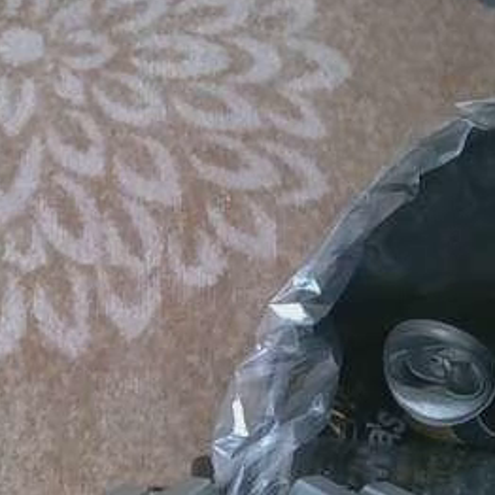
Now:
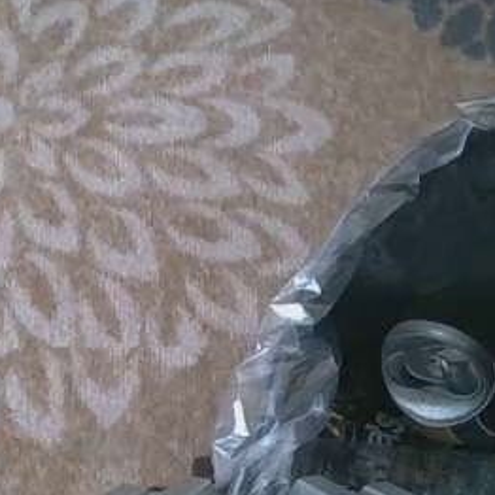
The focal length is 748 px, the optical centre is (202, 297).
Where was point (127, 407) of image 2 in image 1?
[149, 321]
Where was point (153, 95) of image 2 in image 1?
[178, 32]
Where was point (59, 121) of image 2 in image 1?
[87, 54]
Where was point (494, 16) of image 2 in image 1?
out of view
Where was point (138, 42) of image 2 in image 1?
out of view
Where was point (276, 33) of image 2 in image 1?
out of view
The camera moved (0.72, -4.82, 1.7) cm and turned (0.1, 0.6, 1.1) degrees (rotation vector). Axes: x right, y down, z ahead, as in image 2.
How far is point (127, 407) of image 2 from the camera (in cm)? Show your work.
In image 1: (149, 321)
Lens distortion: small
Without the rotation = (149, 321) rotated by (-0.1, -0.6, -1.1) degrees = (142, 323)
Parallax in y = 323 - 407 = -84 px
Pixels from centre = 323 - 297 = 26 px
Depth = (focal length * move down - pixels from centre * move ahead) / parallax = (748 * (-4.82) - 26 * 1.7) / (-84) = (-3605.36 - 44.2) / (-84) = -3649.56 / (-84) = 43.4 cm
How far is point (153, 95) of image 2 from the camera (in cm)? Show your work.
In image 1: (178, 32)
Lens distortion: small
Without the rotation = (178, 32) rotated by (-0.1, -0.6, -1.1) degrees = (165, 34)
Parallax in y = 34 - 95 = -61 px
Pixels from centre = 34 - 297 = -263 px
Depth = (focal length * move down - pixels from centre * move ahead) / parallax = (748 * (-4.82) - (-263) * 1.7) / (-61) = (-3605.36 - (-447.1)) / (-61) = -3158.26 / (-61) = 51.8 cm
